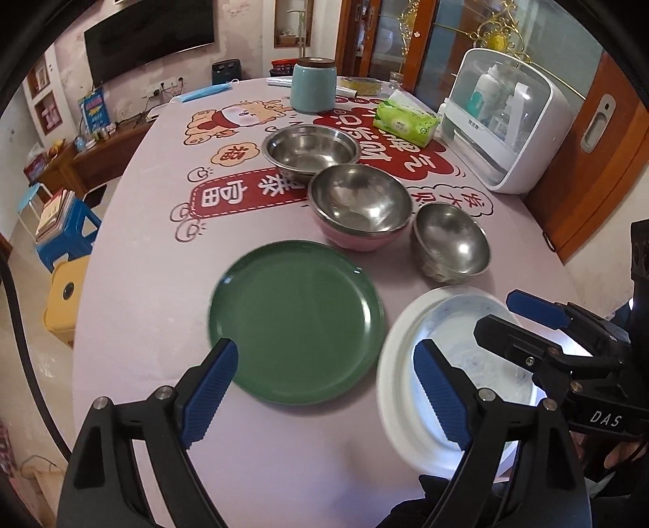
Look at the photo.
Operator: How far off is the spot at pixel (289, 297) from whoever took this picture?
Options: 26.4 centimeters | 17.1 centimeters
Robot: 26.4 centimeters
Operator: Give the range difference of the spot at pixel (469, 298) relative to the spot at pixel (306, 421).
Options: 7.6 centimeters | 5.3 centimeters
Robot: 5.3 centimeters
Operator: Does the spot at pixel (505, 157) lie farther from the camera than the spot at pixel (431, 416)?
Options: No | Yes
Robot: Yes
